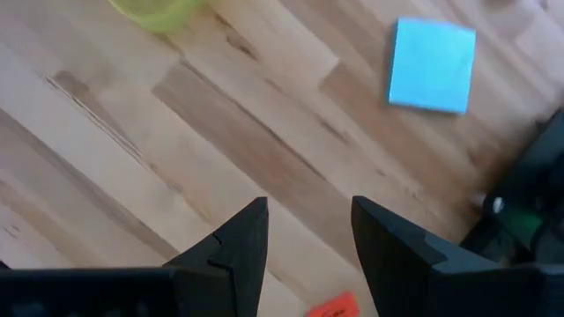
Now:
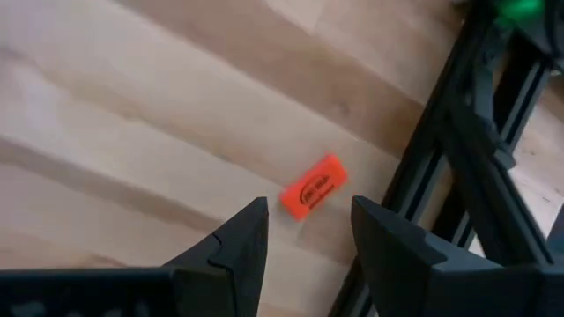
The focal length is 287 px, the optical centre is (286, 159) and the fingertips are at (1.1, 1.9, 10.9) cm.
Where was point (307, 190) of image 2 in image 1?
[327, 315]
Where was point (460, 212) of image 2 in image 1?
out of view
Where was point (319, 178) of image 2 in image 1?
[337, 309]
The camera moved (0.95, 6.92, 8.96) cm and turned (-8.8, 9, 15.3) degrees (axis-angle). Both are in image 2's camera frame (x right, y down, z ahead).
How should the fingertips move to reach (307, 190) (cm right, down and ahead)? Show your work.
Same point in image 1: (327, 315)
Lens distortion: small
With the camera's turn undone = (327, 315) rotated by (8.8, -9, -15.3) degrees = (312, 251)
Shift in y = 251 - 190 = 61 px
Pixels from centre = 251 - 159 = 92 px
Depth = (focal length * move down - pixels from centre * move ahead) / shift = (287 * 6.92 - 92 * 8.96) / 61 = (1986.04 - 824.32) / 61 = 1161.72 / 61 = 19.0 cm
Right of the camera = (x - centre x) * depth / focal length = (307 - 286) * 19.0 / 287 = 1.4 cm
Down from the camera = (y - centre y) * depth / focal length = (190 - 159) * 19.0 / 287 = 2.1 cm
From the fingertips = (right, down, depth) - fingertips = (1.4, 2.1, 19.0) - (1.1, 1.9, 10.9) = (0.3, 0.2, 8.1) cm
Would the fingertips close on that exact spot? no
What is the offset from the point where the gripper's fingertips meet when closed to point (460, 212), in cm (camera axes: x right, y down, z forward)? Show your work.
Same point in image 1: out of view, so can't triangulate
Depth by eye: about 22.2 cm
Right of the camera = (x - centre x) * depth / focal length = (460 - 286) * 22.2 / 287 = 13.5 cm
Down from the camera = (y - centre y) * depth / focal length = (212 - 159) * 22.2 / 287 = 4.1 cm
From the fingertips = (right, down, depth) - fingertips = (13.5, 4.1, 22.2) - (1.1, 1.9, 10.9) = (12.4, 2.2, 11.3) cm
Would the fingertips close on that exact spot? no
